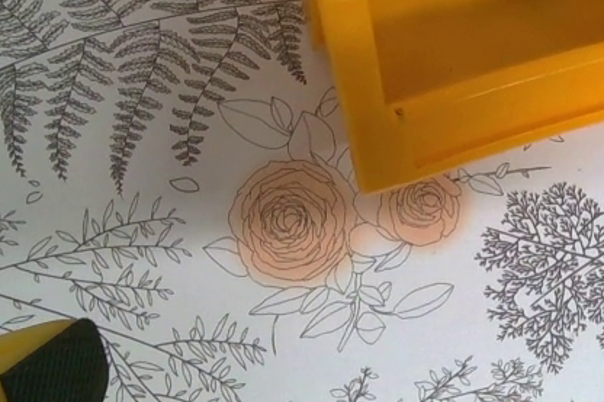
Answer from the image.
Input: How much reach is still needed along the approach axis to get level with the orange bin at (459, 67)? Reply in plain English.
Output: Looking down the gripper's axis, the fingertips are behind the orange bin at (459, 67) by 111 mm.
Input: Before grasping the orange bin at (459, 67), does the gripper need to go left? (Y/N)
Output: N
